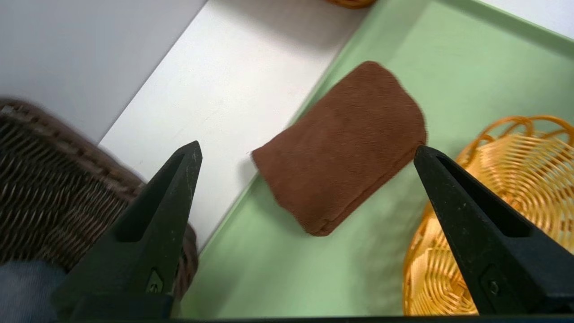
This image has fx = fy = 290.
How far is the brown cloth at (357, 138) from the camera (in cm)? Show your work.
True size ≈ 12.1 cm
Opposite edges: (278, 203), (409, 96)
Apparent size = √((409 − 278)² + (203 − 96)²) = 169 px
Distance from the camera = focal length × true size / apparent size = 290 × 12.1 / 169 = 20.8 cm
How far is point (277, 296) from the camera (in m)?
0.244
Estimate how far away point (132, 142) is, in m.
0.300
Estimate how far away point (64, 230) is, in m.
0.275
